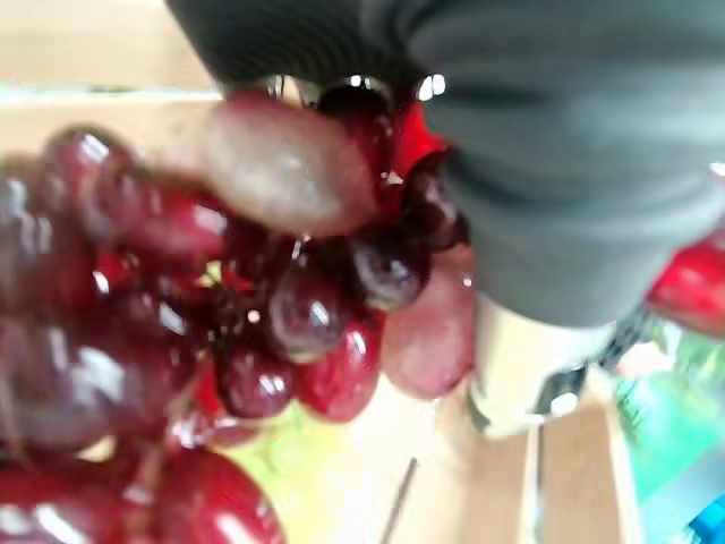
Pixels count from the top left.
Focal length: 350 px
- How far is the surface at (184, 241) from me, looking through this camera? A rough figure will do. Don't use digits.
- Seven centimetres.
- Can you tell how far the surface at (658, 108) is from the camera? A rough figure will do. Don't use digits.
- Four centimetres.
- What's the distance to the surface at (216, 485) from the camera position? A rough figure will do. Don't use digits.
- Eight centimetres.
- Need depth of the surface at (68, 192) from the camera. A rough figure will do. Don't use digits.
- Seven centimetres.
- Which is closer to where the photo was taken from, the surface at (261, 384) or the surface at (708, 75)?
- The surface at (708, 75).
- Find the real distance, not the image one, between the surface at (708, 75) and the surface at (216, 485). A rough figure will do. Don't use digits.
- Ten centimetres.
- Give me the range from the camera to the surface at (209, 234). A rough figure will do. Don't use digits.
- Seven centimetres.
